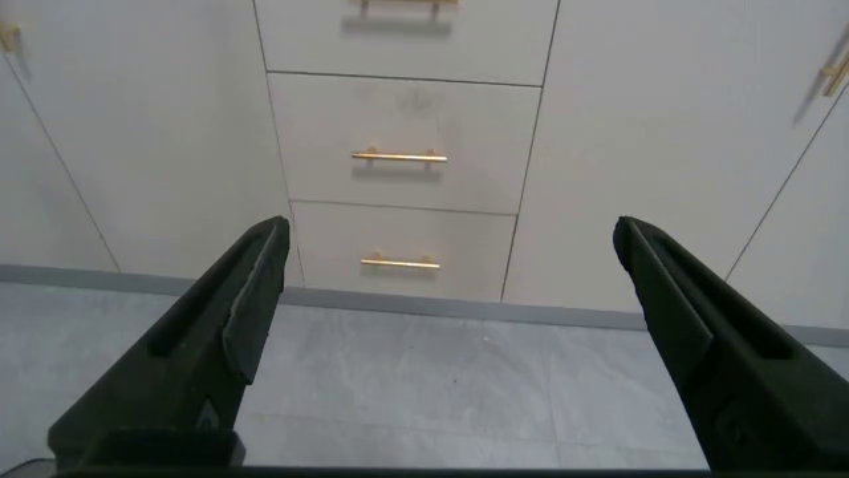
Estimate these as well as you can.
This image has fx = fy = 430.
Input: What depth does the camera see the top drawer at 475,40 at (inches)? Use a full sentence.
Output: Relative to the camera, the top drawer at 475,40 sits at a depth of 23.6 inches.
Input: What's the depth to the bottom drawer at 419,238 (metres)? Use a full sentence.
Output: The camera sees the bottom drawer at 419,238 at a depth of 0.831 metres.
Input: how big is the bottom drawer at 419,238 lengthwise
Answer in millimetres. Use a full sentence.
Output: In real life, the bottom drawer at 419,238 is about 420 millimetres long.
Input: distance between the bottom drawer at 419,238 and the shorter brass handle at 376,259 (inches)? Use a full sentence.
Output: The distance separating the bottom drawer at 419,238 and the shorter brass handle at 376,259 is roughly 4.3 inches.
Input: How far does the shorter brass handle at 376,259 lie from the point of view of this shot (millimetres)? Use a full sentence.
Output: In camera coordinates, the shorter brass handle at 376,259 has a depth of 875 millimetres.
